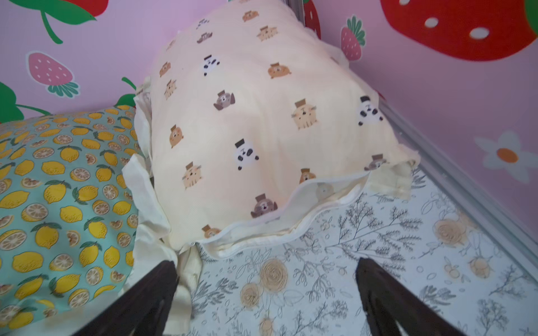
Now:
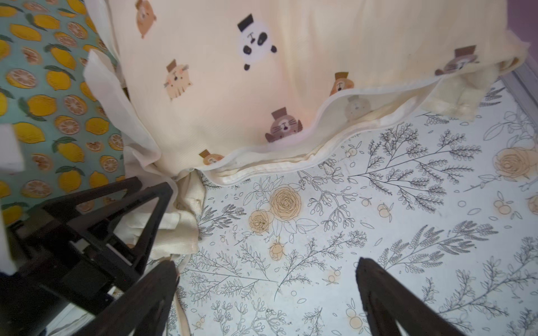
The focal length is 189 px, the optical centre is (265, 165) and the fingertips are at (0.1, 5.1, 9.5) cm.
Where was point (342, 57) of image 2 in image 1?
[303, 160]
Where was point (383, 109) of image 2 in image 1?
[341, 192]
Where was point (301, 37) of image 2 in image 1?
[274, 150]
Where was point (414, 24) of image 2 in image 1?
[343, 142]
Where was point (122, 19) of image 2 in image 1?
[159, 135]
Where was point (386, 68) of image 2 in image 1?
[334, 165]
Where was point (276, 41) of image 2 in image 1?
[258, 152]
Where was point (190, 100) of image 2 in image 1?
[199, 188]
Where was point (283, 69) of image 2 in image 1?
[263, 169]
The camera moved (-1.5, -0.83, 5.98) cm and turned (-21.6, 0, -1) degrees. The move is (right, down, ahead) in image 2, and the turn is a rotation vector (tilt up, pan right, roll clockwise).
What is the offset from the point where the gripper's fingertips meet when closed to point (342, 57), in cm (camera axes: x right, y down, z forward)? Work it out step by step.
Same point in image 1: (303, 160)
Lens distortion: small
Without the rotation = (303, 160) rotated by (21.6, 0, 1) degrees = (307, 85)
Disparity in x = 307 − 342 = -35 px
Pixels from centre = 307 − 265 = 42 px
Depth = (focal length × move right − pixels from centre × move ahead) ÷ disparity = (189 × (-1.5) − 42 × 5.98) ÷ (-35) = (-283.5 − 251.16) ÷ (-35) = -534.66 ÷ (-35) = 15.3 cm
Right of the camera ≈ 6.2 cm
Down from the camera ≈ -8.2 cm
Offset = (right, down, depth) − fingertips = (6.2, -8.2, 15.3) − (0.1, 5.1, 9.5) = (6.1, -13.3, 5.8) cm
Between the fingers? no
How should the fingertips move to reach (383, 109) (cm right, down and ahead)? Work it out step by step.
Same point in image 1: (341, 192)
Lens distortion: small
Without the rotation = (341, 192) rotated by (21.6, 0, 1) degrees = (342, 121)
Disparity in x = 342 − 383 = -41 px
Pixels from centre = 342 − 265 = 77 px
Depth = (focal length × move right − pixels from centre × move ahead) ÷ disparity = (189 × (-1.5) − 77 × 5.98) ÷ (-41) = (-283.5 − 460.46) ÷ (-41) = -743.96 ÷ (-41) = 18.1 cm
Right of the camera ≈ 11.3 cm
Down from the camera ≈ -5.0 cm
Offset = (right, down, depth) − fingertips = (11.3, -5.0, 18.1) − (0.1, 5.1, 9.5) = (11.2, -10.1, 8.6) cm
Between the fingers? no
